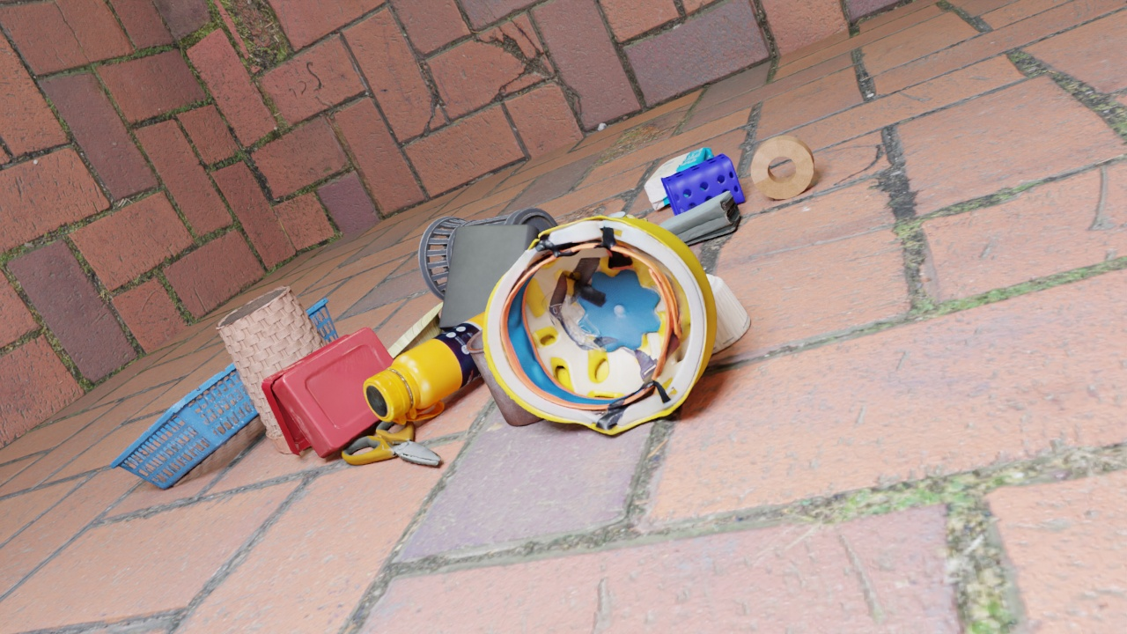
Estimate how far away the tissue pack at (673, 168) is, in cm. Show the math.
Edge pixels: (710, 148), (653, 208)
Actual size ≈ 16.2 cm
Apparent size = √((710 − 653)² + (208 − 148)²) = 83 px
Focal length ≈ 810 px
Distance = focal length × actual size / apparent size = 810 × 16.2 / 83 = 158.1 cm
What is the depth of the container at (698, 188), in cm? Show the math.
Edge pixels: (669, 204), (738, 178)
Actual size ≈ 12.4 cm
Apparent size = √((738 − 669)² + (204 − 178)²) = 74 px
Distance = focal length × actual size / apparent size = 810 × 12.4 / 74 = 135.7 cm
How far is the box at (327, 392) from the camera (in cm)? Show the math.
Edge pixels: (277, 423), (392, 359)
Actual size ≈ 17.9 cm
Apparent size = √((392 − 277)² + (423 − 359)²) = 132 px
Distance = focal length × actual size / apparent size = 810 × 17.9 / 132 = 109.8 cm
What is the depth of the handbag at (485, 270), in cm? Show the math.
Edge pixels: (514, 225), (441, 327)
Actual size ≈ 19.4 cm
Apparent size = √((514 − 441)² + (327 − 225)²) = 125 px
Distance = focal length × actual size / apparent size = 810 × 19.4 / 125 = 125.7 cm
